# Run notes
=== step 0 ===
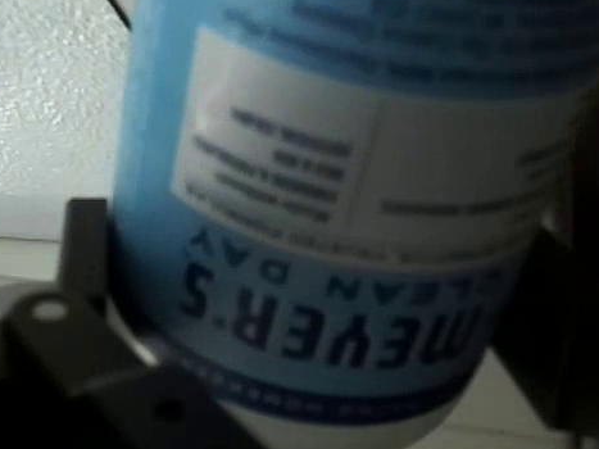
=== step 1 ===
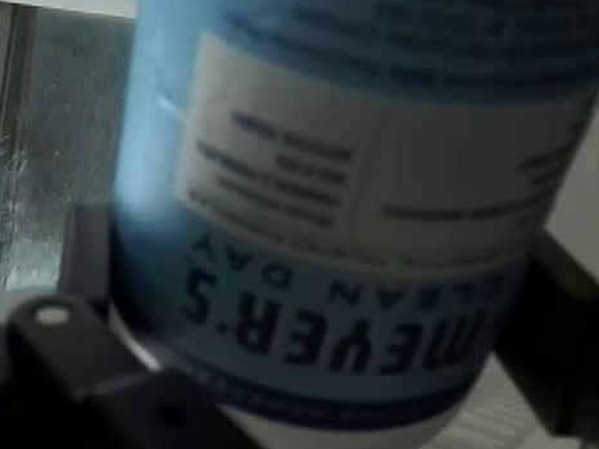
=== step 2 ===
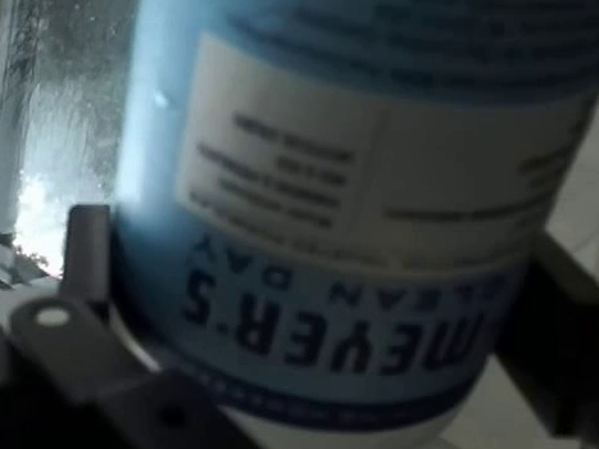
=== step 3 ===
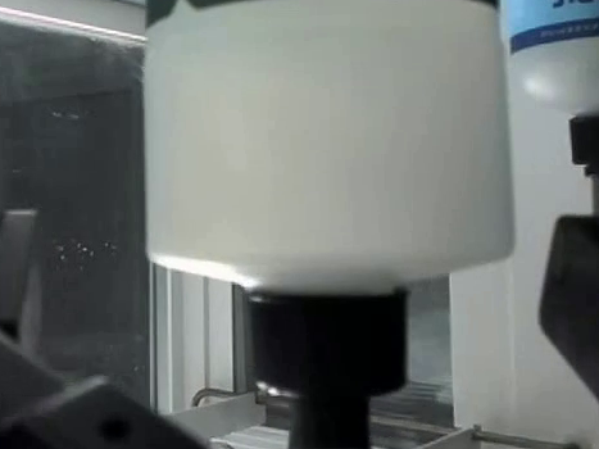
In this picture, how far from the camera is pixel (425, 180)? around 15.4 cm
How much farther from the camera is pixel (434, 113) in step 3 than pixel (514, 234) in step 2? 2.1 cm
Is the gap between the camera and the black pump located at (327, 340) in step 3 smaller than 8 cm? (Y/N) N
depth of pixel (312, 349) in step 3 around 16.1 cm
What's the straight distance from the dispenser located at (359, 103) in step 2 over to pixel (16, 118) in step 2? around 48.1 cm
